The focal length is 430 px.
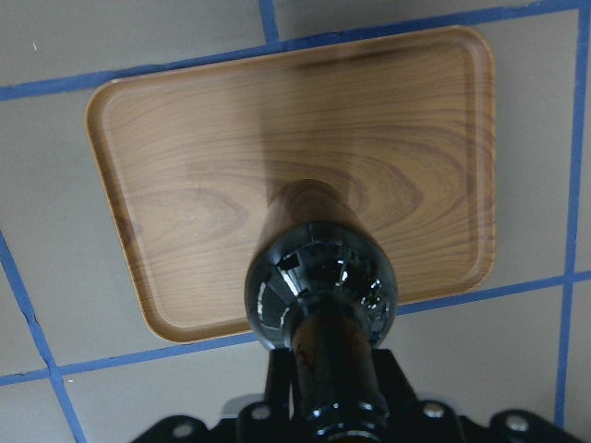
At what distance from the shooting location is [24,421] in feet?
1.304

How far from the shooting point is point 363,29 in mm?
317

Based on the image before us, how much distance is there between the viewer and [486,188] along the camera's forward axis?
1.190 feet

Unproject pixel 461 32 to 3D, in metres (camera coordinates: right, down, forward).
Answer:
(0.122, -0.142, 0.321)

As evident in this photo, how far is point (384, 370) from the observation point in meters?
0.141

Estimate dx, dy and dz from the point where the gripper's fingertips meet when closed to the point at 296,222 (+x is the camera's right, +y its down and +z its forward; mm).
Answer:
(-13, -57, 45)

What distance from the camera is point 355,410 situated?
112 millimetres

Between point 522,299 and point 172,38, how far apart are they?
1.245 ft

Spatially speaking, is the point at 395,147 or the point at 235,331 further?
the point at 235,331

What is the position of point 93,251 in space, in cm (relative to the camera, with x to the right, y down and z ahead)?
(-16.9, 2.5, 35.1)

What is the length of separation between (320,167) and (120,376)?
0.264 m

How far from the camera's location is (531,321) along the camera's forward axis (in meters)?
0.414

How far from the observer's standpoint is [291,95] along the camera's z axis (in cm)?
32.6

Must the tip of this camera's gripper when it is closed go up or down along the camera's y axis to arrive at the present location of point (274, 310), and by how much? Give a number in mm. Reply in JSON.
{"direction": "up", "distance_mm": 20}

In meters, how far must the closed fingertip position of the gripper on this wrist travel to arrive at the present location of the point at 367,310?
0.033

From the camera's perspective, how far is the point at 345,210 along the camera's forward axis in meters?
0.252

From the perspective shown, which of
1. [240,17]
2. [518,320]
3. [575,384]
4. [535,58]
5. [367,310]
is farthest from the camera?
[575,384]

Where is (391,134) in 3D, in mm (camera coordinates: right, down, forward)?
(73, -69, 341)

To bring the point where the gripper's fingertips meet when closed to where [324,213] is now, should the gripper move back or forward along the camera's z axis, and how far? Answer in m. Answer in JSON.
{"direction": "forward", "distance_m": 0.057}

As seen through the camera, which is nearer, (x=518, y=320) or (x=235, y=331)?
(x=235, y=331)

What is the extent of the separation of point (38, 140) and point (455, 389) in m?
0.438

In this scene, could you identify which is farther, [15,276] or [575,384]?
[575,384]

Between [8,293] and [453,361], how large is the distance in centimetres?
40.8

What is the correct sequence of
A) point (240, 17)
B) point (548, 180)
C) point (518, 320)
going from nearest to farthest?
1. point (240, 17)
2. point (548, 180)
3. point (518, 320)

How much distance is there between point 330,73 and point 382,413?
265 mm

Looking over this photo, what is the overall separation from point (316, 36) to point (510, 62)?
15.4 centimetres

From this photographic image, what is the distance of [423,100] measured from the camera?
1.100 ft
